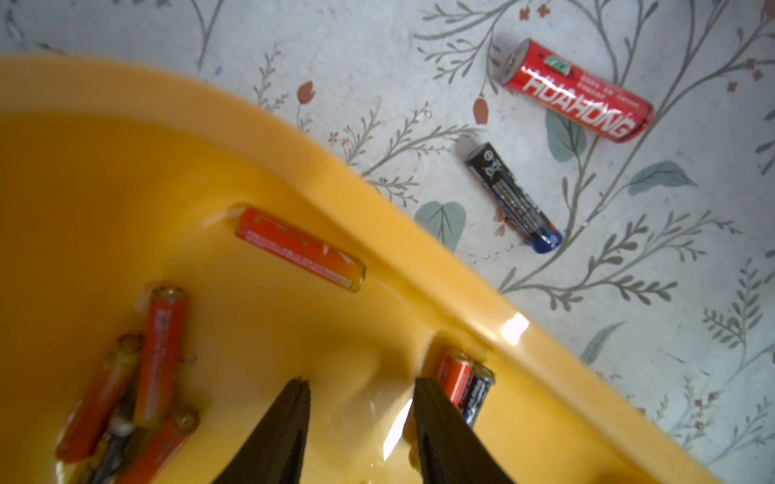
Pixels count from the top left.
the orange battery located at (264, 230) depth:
0.086 m
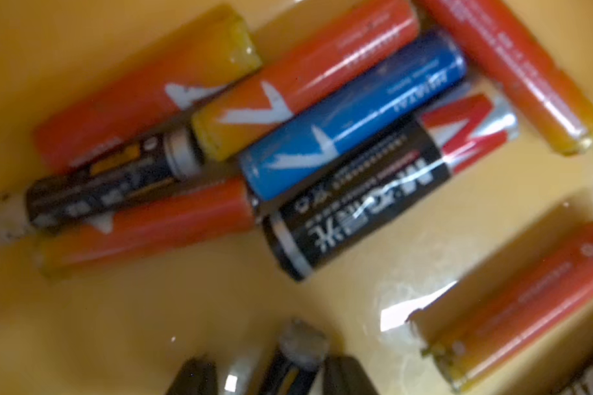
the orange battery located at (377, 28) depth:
0.074 m
